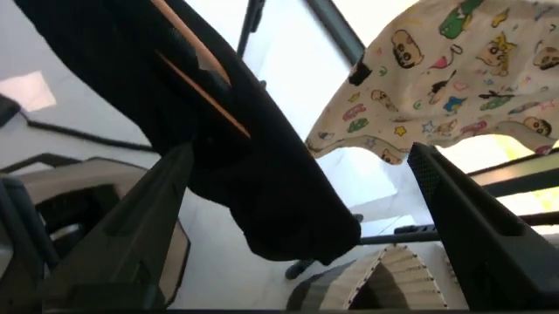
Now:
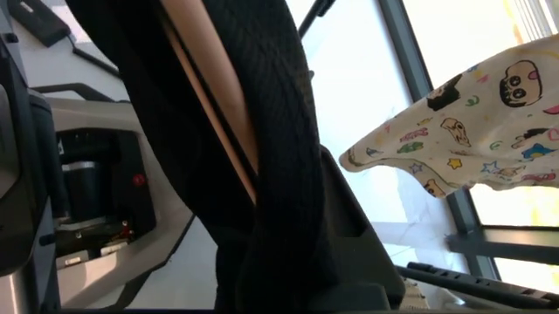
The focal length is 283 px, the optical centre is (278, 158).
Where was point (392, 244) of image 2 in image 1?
[382, 219]
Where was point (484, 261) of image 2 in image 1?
hidden
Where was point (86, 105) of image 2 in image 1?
[55, 173]
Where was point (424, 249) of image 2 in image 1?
[415, 213]
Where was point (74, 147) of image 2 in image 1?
[54, 216]
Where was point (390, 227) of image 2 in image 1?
[376, 204]
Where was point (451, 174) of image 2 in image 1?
[399, 141]
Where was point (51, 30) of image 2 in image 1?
[1, 110]
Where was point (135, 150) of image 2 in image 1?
[115, 201]
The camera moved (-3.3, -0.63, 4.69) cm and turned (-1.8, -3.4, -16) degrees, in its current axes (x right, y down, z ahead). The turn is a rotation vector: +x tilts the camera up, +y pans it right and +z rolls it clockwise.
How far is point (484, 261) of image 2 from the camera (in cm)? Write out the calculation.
Match in image 1: hidden, so can't triangulate
Estimated depth ≈ 130.0 cm
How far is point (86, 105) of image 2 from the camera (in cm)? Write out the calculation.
Match in image 1: (55, 173)
Lens distortion: small
With the camera's turn undone = (55, 173) rotated by (1.8, 3.4, 16) degrees = (86, 107)
Shift in y = 107 - 105 = 2 px, too small to triangulate
Estimated depth ≈ 75.0 cm
